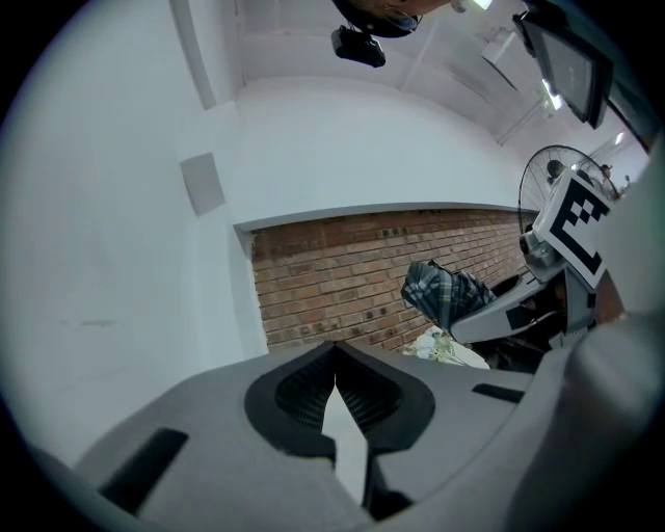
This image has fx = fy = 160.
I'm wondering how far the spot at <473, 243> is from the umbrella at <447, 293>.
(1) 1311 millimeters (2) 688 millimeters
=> (1)
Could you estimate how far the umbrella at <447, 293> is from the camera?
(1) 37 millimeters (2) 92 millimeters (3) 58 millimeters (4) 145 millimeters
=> (4)
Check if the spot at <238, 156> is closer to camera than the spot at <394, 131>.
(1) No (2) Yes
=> (2)
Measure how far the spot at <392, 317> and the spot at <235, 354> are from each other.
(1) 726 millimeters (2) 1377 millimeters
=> (1)
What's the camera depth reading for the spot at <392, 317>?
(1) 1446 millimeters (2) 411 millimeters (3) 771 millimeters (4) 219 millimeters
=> (3)
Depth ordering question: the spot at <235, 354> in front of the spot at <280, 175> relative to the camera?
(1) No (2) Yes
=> (2)
